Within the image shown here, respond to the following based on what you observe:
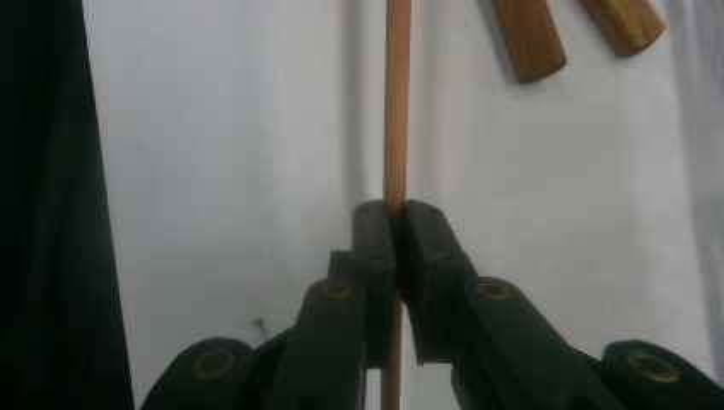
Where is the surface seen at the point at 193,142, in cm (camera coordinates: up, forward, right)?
(2.2, 12.9, -5.8)

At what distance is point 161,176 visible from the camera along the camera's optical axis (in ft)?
0.42

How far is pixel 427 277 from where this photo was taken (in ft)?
0.24

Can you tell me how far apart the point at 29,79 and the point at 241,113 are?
0.10 metres

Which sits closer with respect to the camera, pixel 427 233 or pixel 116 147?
pixel 427 233

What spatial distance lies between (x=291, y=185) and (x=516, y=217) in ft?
0.28

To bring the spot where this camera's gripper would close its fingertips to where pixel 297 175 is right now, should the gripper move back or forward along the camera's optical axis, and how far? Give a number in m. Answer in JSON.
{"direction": "forward", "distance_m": 0.021}

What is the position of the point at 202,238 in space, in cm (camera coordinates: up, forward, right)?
(-1.1, 13.0, -5.6)

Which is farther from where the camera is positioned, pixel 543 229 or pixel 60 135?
pixel 60 135

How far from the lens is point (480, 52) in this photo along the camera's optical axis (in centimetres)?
13.9

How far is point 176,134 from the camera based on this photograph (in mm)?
129

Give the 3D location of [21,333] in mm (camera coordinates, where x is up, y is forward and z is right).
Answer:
(-59, 169, -156)

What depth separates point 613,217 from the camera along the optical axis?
144 millimetres

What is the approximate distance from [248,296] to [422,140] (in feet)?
0.28

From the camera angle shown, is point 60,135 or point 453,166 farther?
point 60,135

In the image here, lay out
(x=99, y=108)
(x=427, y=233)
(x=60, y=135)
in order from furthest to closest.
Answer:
(x=60, y=135) > (x=99, y=108) > (x=427, y=233)

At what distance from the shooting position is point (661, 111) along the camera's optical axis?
0.479 ft

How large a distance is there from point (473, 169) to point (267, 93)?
0.08 meters

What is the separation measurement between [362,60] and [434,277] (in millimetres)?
92

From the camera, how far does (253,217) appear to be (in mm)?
131

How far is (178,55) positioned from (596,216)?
0.17 meters

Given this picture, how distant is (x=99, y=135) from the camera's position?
126 mm

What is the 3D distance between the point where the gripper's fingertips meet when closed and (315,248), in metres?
0.03

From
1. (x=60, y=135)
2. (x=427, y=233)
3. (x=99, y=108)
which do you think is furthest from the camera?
(x=60, y=135)

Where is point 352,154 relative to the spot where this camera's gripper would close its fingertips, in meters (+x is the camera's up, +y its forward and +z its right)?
(0.027, 0.022, -0.012)

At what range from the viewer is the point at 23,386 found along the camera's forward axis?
0.569 ft

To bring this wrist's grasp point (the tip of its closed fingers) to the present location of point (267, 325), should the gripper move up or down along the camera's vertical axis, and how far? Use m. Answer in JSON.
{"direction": "down", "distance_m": 0.034}
